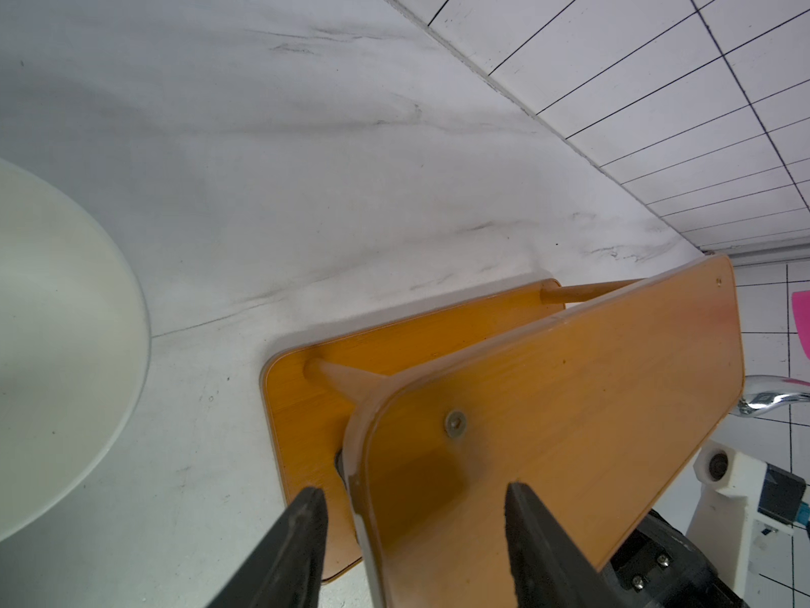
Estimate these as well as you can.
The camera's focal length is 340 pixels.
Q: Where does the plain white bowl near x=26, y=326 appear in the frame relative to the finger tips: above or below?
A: above
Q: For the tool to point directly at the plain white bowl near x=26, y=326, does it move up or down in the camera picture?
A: up
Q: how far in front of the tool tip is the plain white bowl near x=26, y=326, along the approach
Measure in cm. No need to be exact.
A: 7cm
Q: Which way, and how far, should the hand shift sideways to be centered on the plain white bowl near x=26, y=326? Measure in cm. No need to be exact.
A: 17cm left
